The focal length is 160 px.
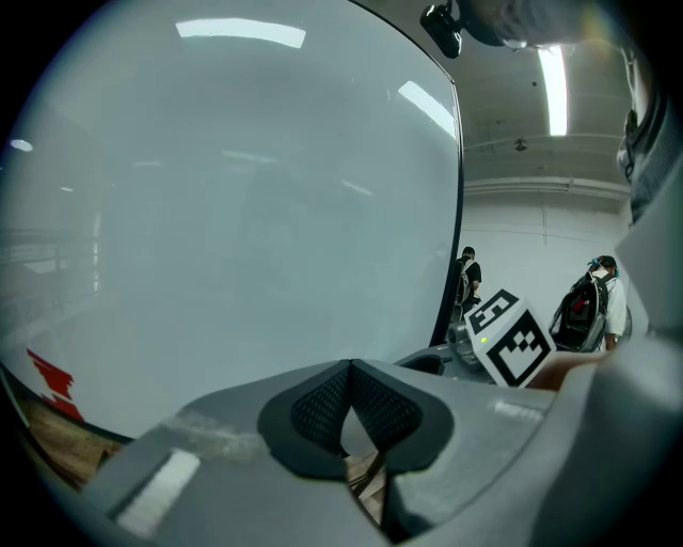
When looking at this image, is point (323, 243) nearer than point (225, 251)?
No

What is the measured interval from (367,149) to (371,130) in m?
0.030

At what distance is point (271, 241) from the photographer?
0.138 meters

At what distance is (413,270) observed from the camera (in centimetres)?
23.9

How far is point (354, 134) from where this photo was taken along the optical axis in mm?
150

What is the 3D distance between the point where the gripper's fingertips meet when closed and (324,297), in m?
0.076

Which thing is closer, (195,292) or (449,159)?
(195,292)

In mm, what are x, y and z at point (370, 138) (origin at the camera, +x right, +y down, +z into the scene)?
(35, -165, 160)

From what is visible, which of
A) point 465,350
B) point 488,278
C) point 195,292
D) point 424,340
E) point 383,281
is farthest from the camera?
point 488,278

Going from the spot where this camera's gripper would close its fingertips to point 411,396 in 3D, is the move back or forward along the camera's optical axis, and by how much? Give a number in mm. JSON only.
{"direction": "back", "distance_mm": 53}

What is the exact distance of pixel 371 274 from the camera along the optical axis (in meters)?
0.200

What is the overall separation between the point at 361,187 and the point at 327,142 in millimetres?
61

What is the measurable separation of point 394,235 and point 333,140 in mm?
136

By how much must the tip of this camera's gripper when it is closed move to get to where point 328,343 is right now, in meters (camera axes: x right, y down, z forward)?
(-0.025, 0.032, 0.080)

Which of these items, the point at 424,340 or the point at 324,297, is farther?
the point at 424,340

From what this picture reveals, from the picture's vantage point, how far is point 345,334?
0.200 meters

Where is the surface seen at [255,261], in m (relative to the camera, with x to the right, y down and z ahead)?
(-0.078, -0.012, 0.134)

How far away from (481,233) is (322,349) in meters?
3.498

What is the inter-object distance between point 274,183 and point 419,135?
0.242 meters

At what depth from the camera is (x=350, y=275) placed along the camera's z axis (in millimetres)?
186

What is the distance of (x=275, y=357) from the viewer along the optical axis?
0.159 metres

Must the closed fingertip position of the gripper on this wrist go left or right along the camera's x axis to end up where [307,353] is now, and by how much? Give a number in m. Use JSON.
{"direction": "left", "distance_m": 0.049}

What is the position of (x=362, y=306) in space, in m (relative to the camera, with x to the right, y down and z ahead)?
(0.026, 0.041, 0.204)

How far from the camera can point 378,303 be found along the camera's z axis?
21.7 centimetres

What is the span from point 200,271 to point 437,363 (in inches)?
10.59

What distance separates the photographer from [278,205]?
133mm

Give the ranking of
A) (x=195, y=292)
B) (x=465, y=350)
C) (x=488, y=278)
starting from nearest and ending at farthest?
(x=195, y=292) < (x=465, y=350) < (x=488, y=278)
